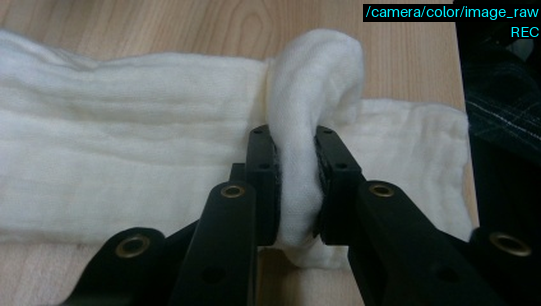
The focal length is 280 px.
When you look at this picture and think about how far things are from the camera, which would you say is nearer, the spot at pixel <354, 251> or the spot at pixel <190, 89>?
The spot at pixel <354, 251>
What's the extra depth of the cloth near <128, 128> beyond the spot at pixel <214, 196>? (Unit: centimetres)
2.9 cm
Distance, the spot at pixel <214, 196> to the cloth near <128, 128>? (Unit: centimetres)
4.9 cm
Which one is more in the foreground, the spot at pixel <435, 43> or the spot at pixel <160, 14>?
The spot at pixel <160, 14>
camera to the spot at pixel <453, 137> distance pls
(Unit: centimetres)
11.6 cm
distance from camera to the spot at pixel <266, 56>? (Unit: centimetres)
12.8 cm
